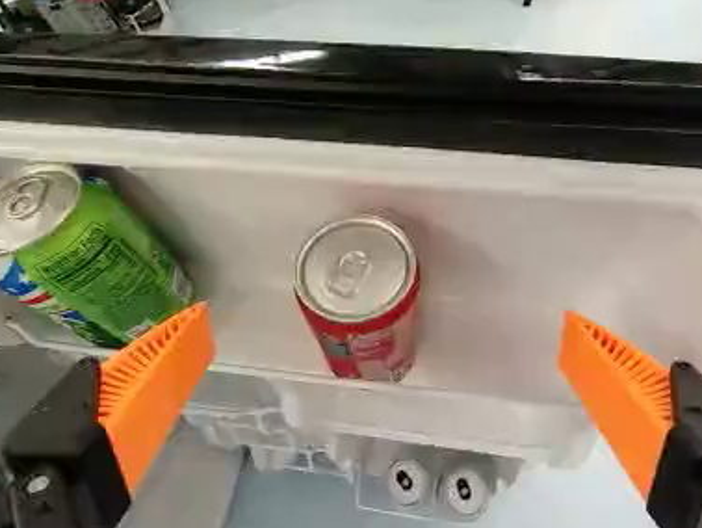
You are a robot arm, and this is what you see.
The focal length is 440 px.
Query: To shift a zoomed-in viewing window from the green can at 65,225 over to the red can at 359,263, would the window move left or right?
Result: right
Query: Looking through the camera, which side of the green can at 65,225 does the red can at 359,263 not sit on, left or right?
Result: left
